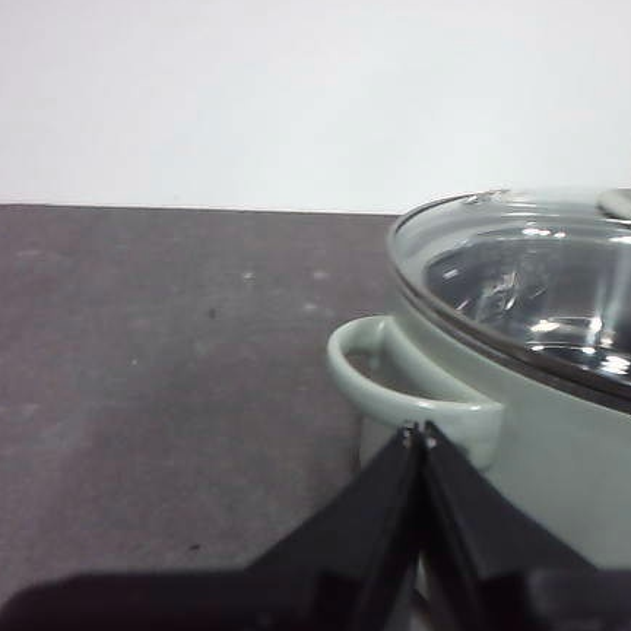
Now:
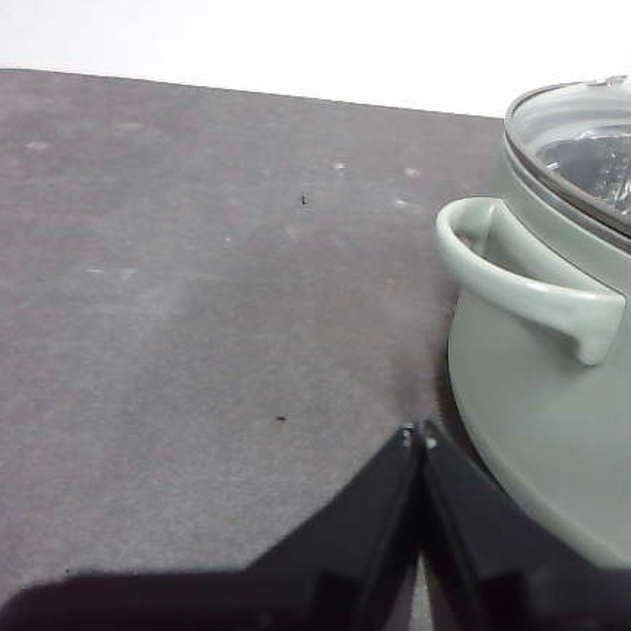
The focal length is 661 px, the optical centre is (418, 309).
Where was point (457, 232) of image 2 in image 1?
[350, 352]
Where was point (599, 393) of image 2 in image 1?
hidden
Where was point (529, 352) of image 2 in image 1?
hidden
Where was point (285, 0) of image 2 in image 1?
[185, 121]
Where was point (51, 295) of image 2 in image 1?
out of view
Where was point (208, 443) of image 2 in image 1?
hidden
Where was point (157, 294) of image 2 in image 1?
[61, 428]
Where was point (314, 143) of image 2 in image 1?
[221, 255]
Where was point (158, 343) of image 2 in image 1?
[63, 482]
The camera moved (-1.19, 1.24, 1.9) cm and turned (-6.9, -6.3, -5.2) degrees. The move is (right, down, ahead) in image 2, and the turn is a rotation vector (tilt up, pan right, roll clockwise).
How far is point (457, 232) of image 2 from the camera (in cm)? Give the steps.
In image 1: (350, 352)
Lens distortion: small
Corrected for the turn = (350, 352) rotated by (6.9, 6.3, 5.2) degrees = (423, 269)
Parallax in y = 269 - 232 = 37 px
Pixels from centre = 269 - 309 = -40 px
Depth = (focal length · move down - pixels from centre · move ahead) / parallax = (661 · 1.24 - (-40) · 1.9) / 37 = (819.64 - (-76)) / 37 = 895.64 / 37 = 24.2 cm
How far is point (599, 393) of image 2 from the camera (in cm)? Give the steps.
In image 1: hidden, so can't triangulate
Depth ≈ 21.8 cm
